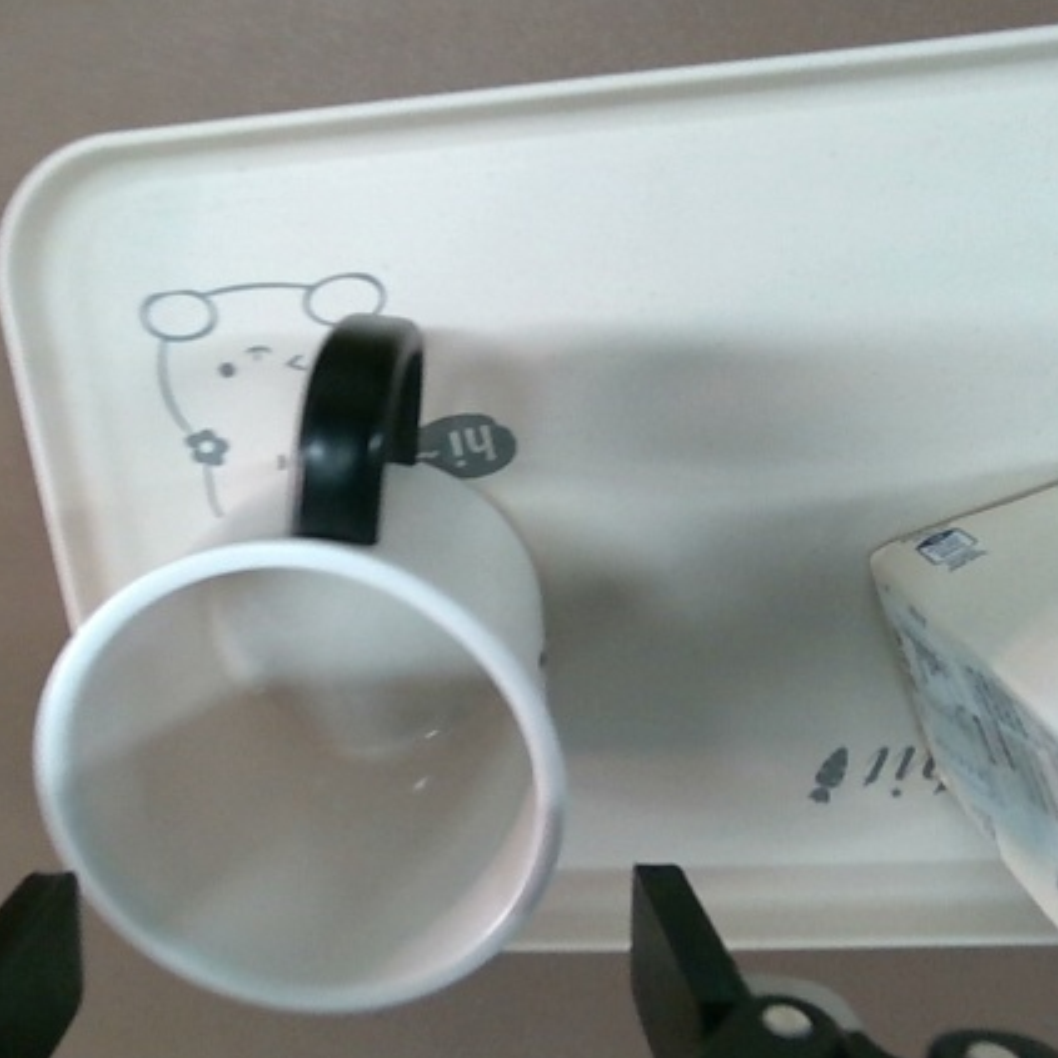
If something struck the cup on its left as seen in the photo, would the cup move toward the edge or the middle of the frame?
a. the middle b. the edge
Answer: a. the middle
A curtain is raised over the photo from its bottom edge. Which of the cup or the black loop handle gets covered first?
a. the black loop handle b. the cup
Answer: b. the cup
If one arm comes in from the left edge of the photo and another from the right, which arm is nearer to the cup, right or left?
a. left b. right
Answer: a. left
